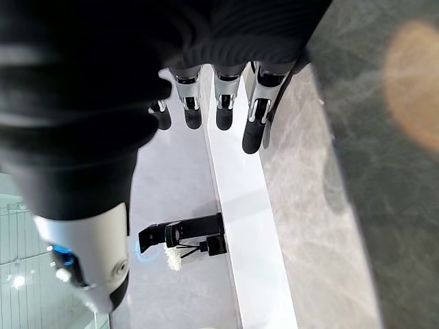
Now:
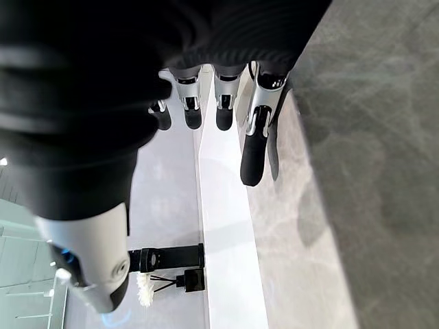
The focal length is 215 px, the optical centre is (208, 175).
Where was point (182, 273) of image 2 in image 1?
[205, 240]
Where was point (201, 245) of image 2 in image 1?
[219, 214]
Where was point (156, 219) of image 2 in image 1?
[174, 193]
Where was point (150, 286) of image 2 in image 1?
[177, 254]
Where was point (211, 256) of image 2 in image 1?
[230, 225]
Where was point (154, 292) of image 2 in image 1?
[181, 258]
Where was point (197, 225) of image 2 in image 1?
[214, 195]
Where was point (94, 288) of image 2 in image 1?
on the gripper
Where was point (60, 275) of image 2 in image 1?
on the gripper
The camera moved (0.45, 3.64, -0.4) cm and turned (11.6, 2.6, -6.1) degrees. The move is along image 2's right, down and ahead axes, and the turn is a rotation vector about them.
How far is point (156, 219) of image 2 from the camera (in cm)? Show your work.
In image 1: (174, 193)
Lens distortion: small
With the camera's turn undone = (174, 193) rotated by (-11.6, -2.6, 6.1) degrees = (158, 234)
Disparity in y = 234 - 219 = 15 px
Pixels from centre = 234 - 175 = 59 px
Depth = (focal length · move down - pixels from centre · move ahead) / disparity = (215 · 3.64 - 59 · (-0.4)) / 15 = (782.6 - (-23.6)) / 15 = 806.2 / 15 = 53.7 cm
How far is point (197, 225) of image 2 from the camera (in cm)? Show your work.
In image 1: (214, 195)
Lens distortion: small
With the camera's turn undone = (214, 195) rotated by (-11.6, -2.6, 6.1) degrees = (200, 240)
Disparity in y = 240 - 225 = 15 px
Pixels from centre = 240 - 175 = 65 px
Depth = (focal length · move down - pixels from centre · move ahead) / disparity = (215 · 3.64 - 65 · (-0.4)) / 15 = (782.6 - (-26)) / 15 = 808.6 / 15 = 53.9 cm
